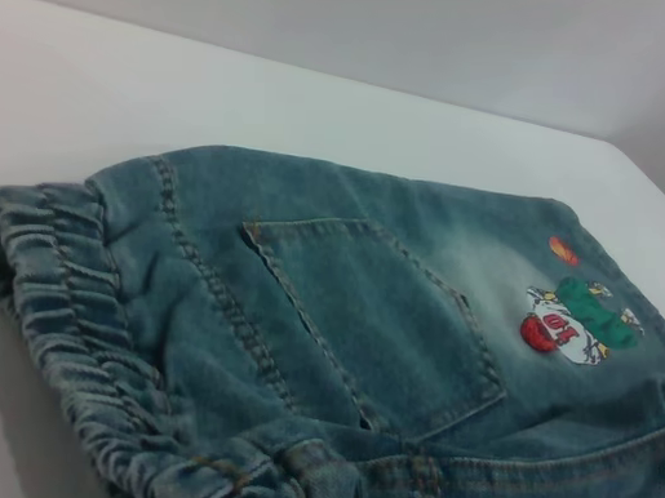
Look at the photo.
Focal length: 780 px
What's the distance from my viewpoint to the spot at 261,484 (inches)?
8.7 in
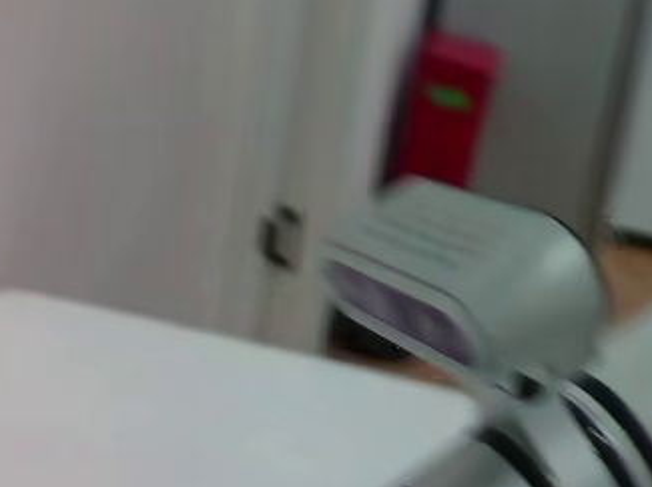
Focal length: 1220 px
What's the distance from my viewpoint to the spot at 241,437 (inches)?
26.1 in
